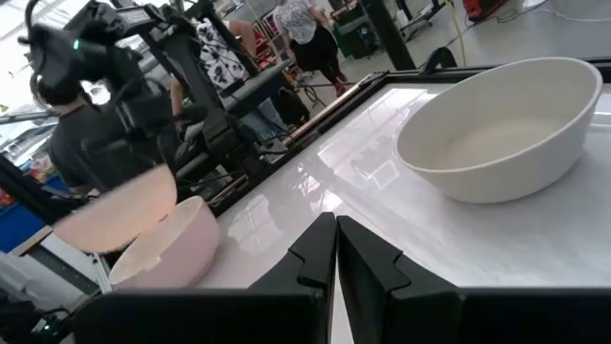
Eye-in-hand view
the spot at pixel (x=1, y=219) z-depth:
199 cm
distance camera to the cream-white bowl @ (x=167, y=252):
45 cm
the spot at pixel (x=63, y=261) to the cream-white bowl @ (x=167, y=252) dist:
259 cm
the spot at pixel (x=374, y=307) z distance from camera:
6 cm
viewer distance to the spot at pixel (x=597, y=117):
30 cm
